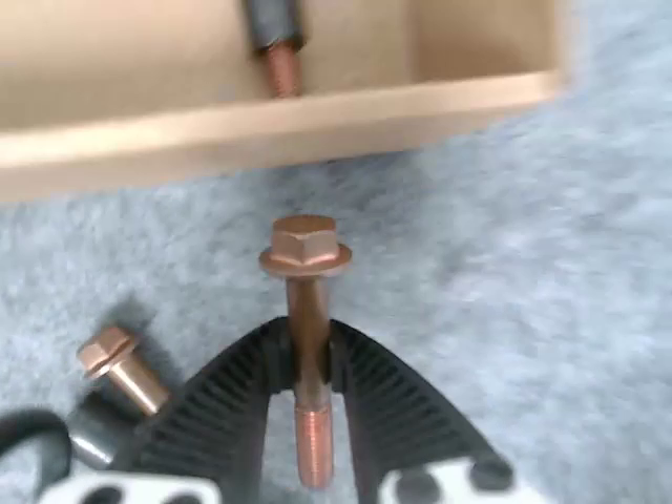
Estimate depth: the brown cardboard box at (261, 131).
Answer:
about 9.0 centimetres
Depth to the point at (242, 175), please.
Answer:
about 15.6 centimetres
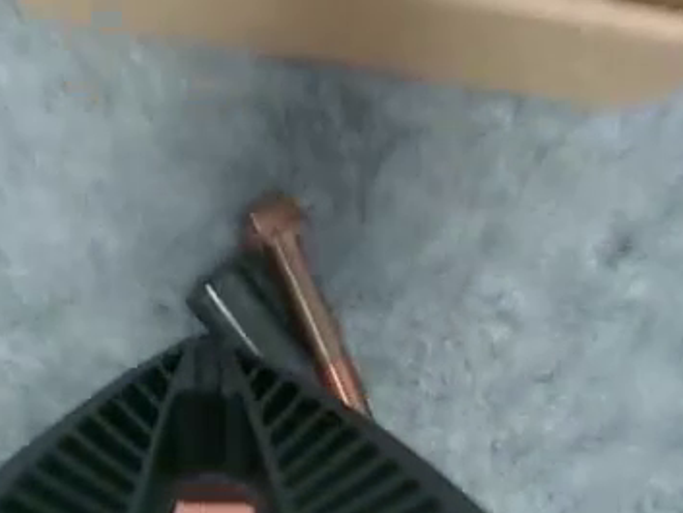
Estimate depth: the bolt at (300, 301).
Answer:
about 23.4 centimetres
Depth to the point at (339, 210), please.
Answer:
about 25.0 centimetres
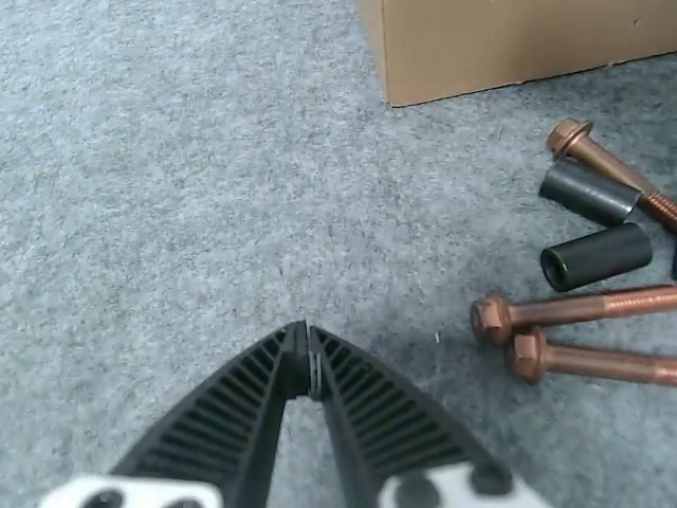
Estimate depth: the point at (577, 72).
Answer:
about 24.5 centimetres
Depth to the point at (128, 372), please.
Answer:
about 19.4 centimetres
